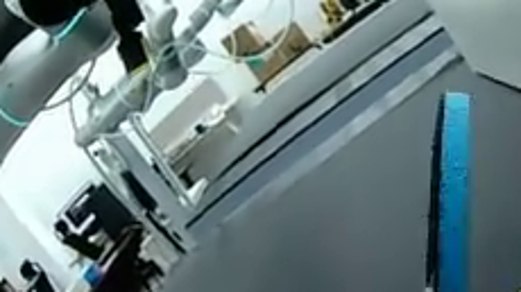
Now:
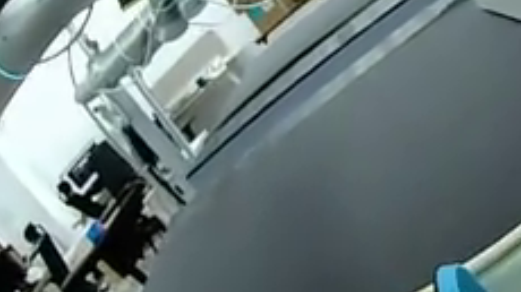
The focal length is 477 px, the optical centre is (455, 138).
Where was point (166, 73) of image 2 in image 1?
[165, 118]
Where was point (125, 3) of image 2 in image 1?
[131, 69]
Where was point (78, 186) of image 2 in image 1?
[75, 226]
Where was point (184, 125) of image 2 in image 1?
[182, 171]
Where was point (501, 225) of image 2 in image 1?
[490, 290]
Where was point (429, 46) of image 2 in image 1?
[424, 108]
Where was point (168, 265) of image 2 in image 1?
out of view
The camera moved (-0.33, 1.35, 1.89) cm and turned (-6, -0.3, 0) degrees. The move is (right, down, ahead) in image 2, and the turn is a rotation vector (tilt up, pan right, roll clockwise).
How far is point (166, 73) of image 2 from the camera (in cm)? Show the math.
Same point in image 1: (165, 118)
Lens distortion: too large to triangulate
Depth by eye ≈ 403.4 cm
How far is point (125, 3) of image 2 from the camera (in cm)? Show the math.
Same point in image 1: (131, 69)
Lens distortion: too large to triangulate
Depth by eye ≈ 28.1 cm
